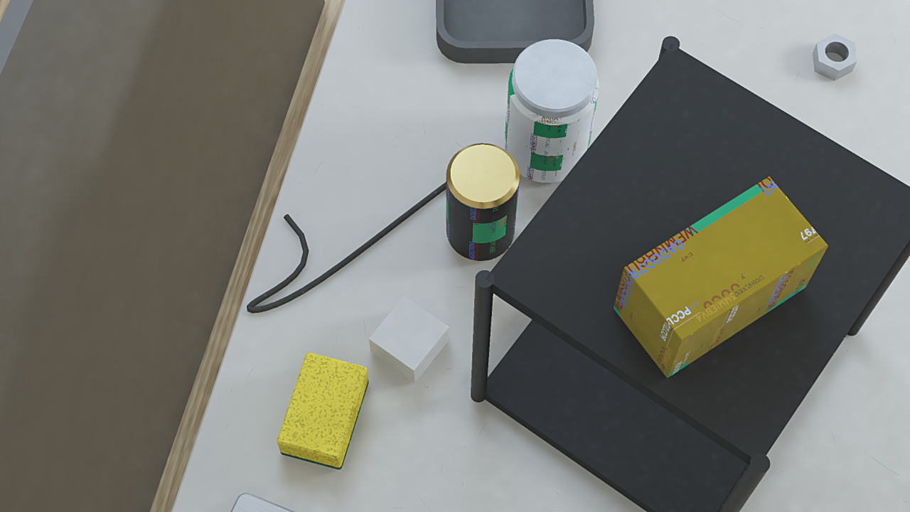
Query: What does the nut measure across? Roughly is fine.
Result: 4 cm
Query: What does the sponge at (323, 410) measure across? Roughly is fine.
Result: 6 cm
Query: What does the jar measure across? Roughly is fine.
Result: 8 cm
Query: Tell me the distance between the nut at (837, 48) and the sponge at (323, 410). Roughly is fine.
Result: 65 cm
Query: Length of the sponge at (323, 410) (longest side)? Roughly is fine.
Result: 9 cm
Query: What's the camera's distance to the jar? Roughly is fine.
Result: 133 cm
